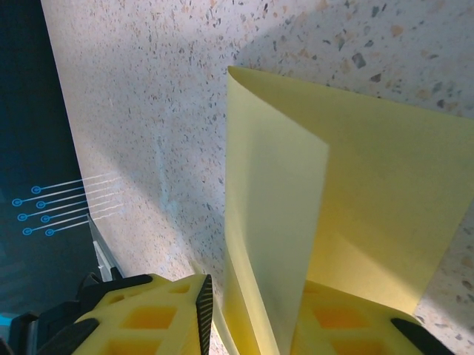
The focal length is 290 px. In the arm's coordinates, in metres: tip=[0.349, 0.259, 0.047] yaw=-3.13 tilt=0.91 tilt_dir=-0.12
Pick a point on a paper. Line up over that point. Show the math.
Paper: pixel (398, 185)
Where the gripper would land: (317, 246)
Gap right in the image ≈ 0.025 m
Gap up in the image ≈ 0.034 m
Image right, in the arm's axes = (cos(yaw), sin(yaw)) = (cos(-3.13), sin(-3.13)) = (-1.000, -0.012)
Image up, in the arm's axes = (-sin(yaw), cos(yaw)) = (0.012, -1.000)
Move = gap right · image right + gap up · image up = 0.025 · (-1.000, -0.012) + 0.034 · (0.012, -1.000) = (-0.025, -0.034) m
Goal = tip + move = (0.349, 0.259) + (-0.025, -0.034) = (0.324, 0.225) m
Distance to move = √((-0.025)² + (-0.034)²) = 0.042 m
Lined up before the move (within 0.02 m)? 0.042 ≥ 0.02, so no
